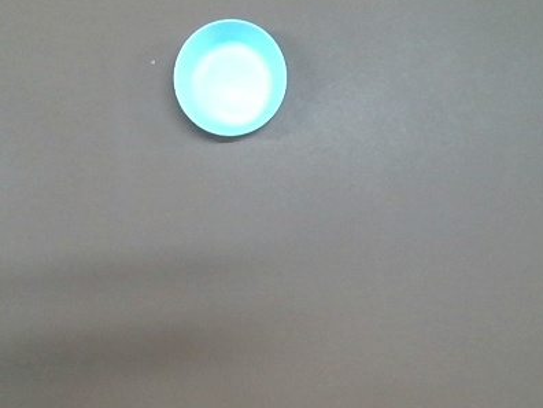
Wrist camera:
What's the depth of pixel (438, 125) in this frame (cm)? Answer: Approximately 63.0 centimetres.
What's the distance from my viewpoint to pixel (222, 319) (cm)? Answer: The camera is 62.5 centimetres from pixel (222, 319).
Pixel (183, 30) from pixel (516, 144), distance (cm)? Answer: Around 40.1 centimetres.
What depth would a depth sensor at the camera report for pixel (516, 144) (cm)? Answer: Close to 63.5 centimetres.
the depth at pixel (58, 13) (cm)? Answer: 60.3 centimetres.
